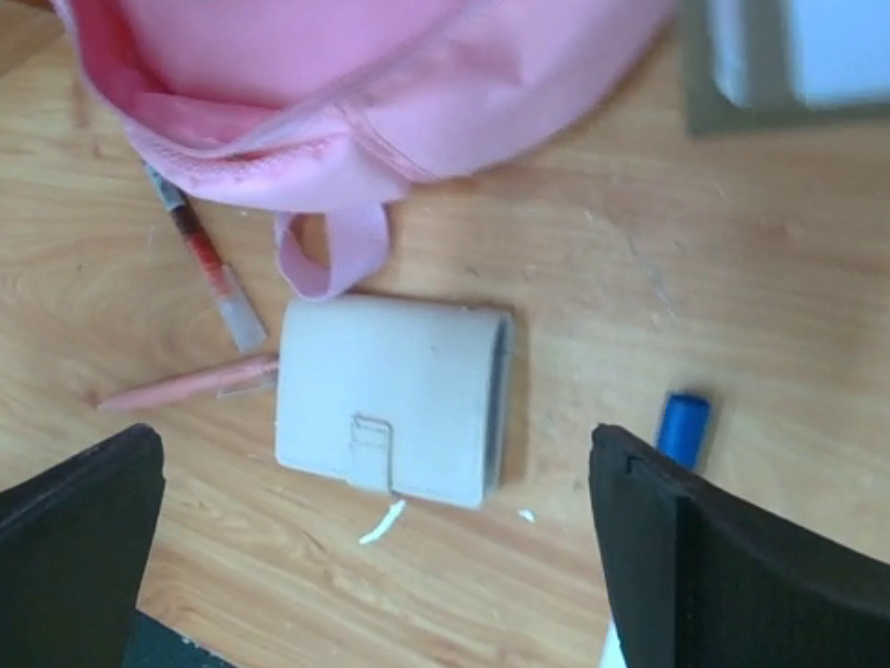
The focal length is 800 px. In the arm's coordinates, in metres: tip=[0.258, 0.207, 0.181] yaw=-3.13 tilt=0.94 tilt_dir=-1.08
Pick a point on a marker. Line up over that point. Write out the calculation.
Marker: at (683, 423)
Going straight down, the gripper lands at: (635, 370)
Offset right in the picture ≈ 0.021 m
Offset up in the picture ≈ -0.016 m
Picture right, in the arm's axes = (cos(yaw), sin(yaw)) = (cos(-3.13), sin(-3.13)) = (-1.000, -0.012)
Picture up, in the arm's axes = (-sin(yaw), cos(yaw)) = (0.012, -1.000)
Move = offset right * picture right + offset up * picture up = 0.021 * (-1.000, -0.012) + (-0.016) * (0.012, -1.000) = (-0.021, 0.016) m
New position = tip + move = (0.258, 0.207) + (-0.021, 0.016) = (0.237, 0.223) m
Length of the move = sqrt((-0.021)^2 + 0.016^2) = 0.026 m
Lined up to begin with (within 0.02 m)? 0.026 >= 0.02, so no
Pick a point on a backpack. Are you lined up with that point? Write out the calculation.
Backpack: at (340, 49)
Going straight down, the gripper lands at: (635, 370)
Offset right in the picture ≈ -0.089 m
Offset up in the picture ≈ 0.113 m
Picture right, in the arm's axes = (cos(yaw), sin(yaw)) = (cos(-3.13), sin(-3.13)) = (-1.000, -0.012)
Picture up, in the arm's axes = (-sin(yaw), cos(yaw)) = (0.012, -1.000)
Move = offset right * picture right + offset up * picture up = -0.089 * (-1.000, -0.012) + 0.113 * (0.012, -1.000) = (0.090, -0.112) m
New position = tip + move = (0.258, 0.207) + (0.090, -0.112) = (0.348, 0.095) m
Length of the move = sqrt(0.090^2 + (-0.112)^2) = 0.144 m
Lined up (within 0.02 m)? 0.144 >= 0.02, so no
